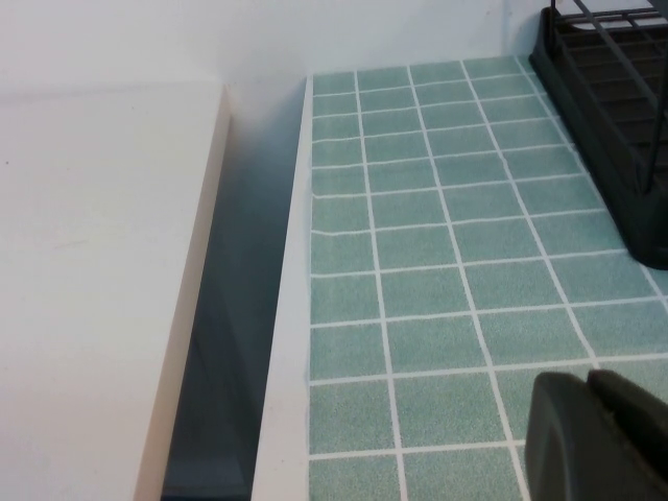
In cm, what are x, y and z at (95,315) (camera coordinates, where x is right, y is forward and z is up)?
(-13.9, 36.9, -3.4)

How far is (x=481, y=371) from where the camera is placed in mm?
318

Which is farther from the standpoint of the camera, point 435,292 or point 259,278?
point 259,278

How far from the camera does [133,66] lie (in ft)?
1.93

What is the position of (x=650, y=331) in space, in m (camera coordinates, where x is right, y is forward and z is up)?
(0.161, 0.328, -0.038)

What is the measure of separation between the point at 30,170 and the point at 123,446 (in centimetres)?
29.6

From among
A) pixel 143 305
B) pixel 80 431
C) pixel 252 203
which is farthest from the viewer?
pixel 252 203

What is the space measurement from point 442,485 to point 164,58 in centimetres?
46.4

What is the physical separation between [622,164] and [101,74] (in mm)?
453

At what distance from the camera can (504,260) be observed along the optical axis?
38.1 centimetres

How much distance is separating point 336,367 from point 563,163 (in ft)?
0.79

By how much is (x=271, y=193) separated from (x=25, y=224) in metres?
0.27

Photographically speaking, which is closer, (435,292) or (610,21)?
(435,292)

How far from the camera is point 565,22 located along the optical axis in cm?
55.3

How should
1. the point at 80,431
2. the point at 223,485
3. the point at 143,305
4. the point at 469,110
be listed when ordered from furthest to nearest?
the point at 223,485 → the point at 469,110 → the point at 143,305 → the point at 80,431

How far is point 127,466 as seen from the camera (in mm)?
288

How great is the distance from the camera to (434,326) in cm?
34.5

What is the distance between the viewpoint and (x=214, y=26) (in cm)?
56.4

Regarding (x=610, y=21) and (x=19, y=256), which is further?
(x=610, y=21)

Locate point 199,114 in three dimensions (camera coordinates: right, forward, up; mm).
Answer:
(-120, 561, 126)

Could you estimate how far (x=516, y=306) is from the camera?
351 mm

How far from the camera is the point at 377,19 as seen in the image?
56.2cm

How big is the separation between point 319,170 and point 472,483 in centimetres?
27.1
